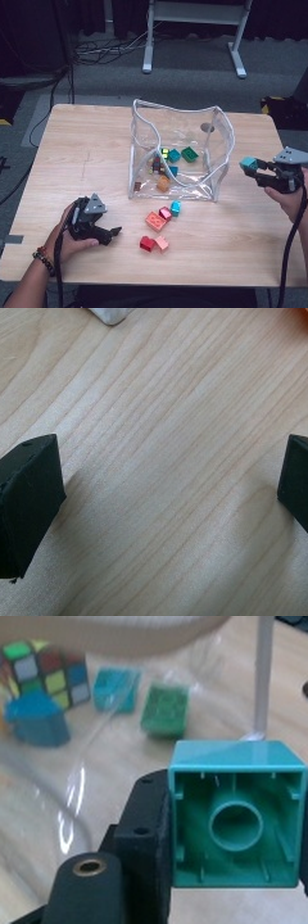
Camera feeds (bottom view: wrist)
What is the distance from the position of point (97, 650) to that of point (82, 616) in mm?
14

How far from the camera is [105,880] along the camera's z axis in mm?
64

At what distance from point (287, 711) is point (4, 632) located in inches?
10.36

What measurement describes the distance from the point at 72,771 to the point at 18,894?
9.1cm

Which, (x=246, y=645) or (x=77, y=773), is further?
(x=246, y=645)

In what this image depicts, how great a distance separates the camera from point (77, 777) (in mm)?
278

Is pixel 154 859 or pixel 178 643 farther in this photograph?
pixel 178 643

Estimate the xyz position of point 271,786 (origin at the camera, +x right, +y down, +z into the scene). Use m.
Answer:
(0.028, 0.004, 0.090)

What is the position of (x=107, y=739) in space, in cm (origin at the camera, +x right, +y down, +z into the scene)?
(-3.4, -2.3, 30.2)

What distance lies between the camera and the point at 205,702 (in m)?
0.332

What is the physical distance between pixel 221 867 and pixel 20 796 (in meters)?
0.204

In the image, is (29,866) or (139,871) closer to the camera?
(139,871)

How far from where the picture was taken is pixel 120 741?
0.300 m

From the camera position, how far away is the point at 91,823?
25.2cm

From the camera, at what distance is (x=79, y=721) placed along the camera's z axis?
0.316 meters

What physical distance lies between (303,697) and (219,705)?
0.079 meters

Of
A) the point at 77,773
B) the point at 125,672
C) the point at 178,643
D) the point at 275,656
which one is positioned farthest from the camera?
the point at 275,656

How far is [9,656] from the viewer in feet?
0.892

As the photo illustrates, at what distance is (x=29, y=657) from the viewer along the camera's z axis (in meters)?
0.278

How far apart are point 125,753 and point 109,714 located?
4.6 centimetres

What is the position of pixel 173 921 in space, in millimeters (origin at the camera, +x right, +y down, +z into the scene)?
(11, 82, 208)

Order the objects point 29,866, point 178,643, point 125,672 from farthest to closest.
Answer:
point 125,672, point 29,866, point 178,643

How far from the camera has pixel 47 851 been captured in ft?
0.784
